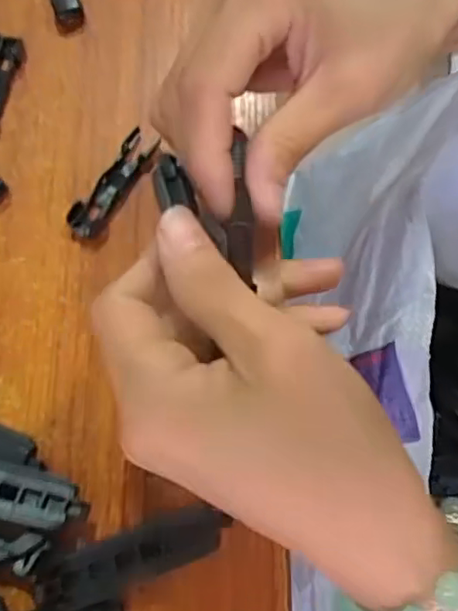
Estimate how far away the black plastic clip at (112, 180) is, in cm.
27.2
